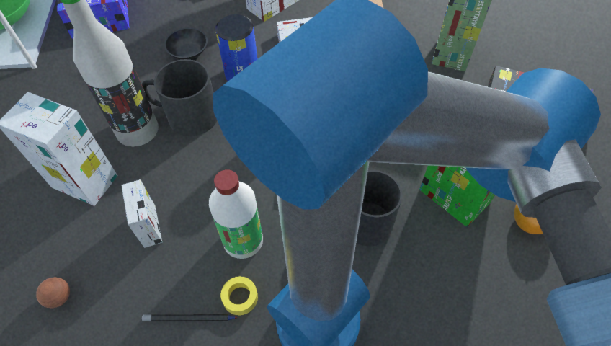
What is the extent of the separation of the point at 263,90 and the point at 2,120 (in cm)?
58.7

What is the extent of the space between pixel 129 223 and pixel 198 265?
122 millimetres

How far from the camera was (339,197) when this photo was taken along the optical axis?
325 millimetres

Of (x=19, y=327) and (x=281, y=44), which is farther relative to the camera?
(x=19, y=327)

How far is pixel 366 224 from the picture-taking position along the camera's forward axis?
0.693m

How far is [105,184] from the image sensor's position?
802mm

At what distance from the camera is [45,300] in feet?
2.215

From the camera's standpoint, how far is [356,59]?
25.7cm

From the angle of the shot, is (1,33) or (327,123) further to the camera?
(1,33)

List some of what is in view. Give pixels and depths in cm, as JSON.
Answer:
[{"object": "box", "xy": [141, 213], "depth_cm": 69.4}, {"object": "mug", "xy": [183, 85], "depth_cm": 88.4}, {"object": "bottle", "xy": [235, 215], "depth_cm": 63.5}]

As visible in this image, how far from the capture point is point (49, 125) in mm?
667

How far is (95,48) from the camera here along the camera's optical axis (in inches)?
27.01

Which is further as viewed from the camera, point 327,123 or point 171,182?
point 171,182

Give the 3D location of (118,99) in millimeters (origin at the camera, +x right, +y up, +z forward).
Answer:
(-291, 115, 758)

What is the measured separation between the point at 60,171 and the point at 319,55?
59.8 cm

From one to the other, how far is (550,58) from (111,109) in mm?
825

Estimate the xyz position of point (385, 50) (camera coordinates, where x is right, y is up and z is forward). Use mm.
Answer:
(44, 67, 264)

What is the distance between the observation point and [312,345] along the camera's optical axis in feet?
1.831
